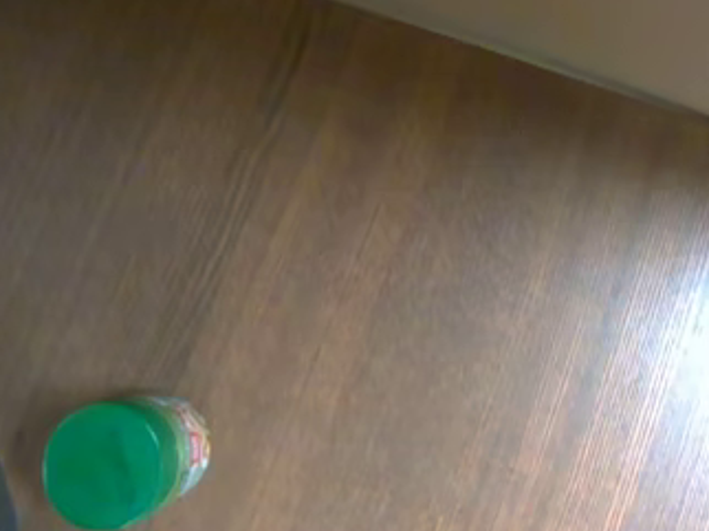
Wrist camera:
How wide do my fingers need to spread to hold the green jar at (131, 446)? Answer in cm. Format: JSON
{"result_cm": 6.3}
